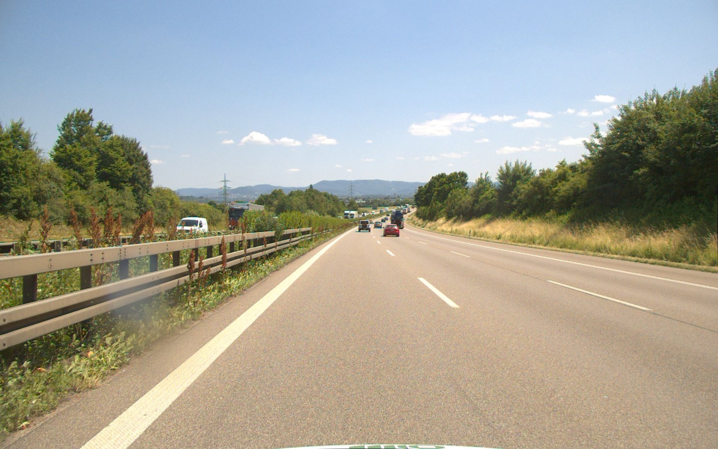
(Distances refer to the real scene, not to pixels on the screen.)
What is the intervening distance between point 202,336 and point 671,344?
20.5 feet

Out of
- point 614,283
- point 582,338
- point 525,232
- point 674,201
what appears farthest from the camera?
point 525,232

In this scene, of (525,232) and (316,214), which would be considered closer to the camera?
(316,214)

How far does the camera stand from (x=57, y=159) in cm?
6098

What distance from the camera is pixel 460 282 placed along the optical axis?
16.3 m

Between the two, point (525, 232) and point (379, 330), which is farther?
point (525, 232)

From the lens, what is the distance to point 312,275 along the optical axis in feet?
58.3

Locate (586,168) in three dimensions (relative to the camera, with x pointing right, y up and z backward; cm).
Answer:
(1819, 411, -4956)

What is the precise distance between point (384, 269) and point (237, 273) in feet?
19.4

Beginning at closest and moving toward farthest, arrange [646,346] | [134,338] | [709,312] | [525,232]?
[134,338]
[646,346]
[709,312]
[525,232]

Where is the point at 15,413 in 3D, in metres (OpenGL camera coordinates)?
(-2.57, -1.35, -4.44)

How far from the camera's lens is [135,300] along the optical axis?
7940 mm

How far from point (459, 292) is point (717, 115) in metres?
28.6

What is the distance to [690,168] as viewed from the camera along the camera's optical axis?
1416 inches

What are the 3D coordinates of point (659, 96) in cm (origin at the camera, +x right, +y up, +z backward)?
(2223, 893, -4550)

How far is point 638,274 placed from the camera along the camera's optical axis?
1980 cm

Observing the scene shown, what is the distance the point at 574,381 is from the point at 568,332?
291cm

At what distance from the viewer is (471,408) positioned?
16.8 ft

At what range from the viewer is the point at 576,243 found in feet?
138

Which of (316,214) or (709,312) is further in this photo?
(316,214)

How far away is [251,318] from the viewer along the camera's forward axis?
9629 millimetres

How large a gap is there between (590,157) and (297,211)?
27.2m

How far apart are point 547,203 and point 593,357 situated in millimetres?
60951
